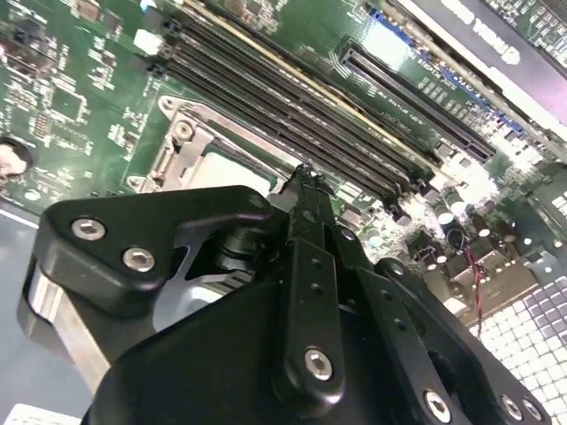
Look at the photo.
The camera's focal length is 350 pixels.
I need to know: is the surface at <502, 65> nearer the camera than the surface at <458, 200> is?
yes
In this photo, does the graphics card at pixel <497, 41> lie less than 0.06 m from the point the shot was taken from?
no
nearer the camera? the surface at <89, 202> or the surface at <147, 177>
surface at <89, 202>
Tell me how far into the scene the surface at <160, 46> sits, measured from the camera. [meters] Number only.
0.144
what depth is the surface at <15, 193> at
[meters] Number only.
0.216
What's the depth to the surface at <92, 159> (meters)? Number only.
0.197
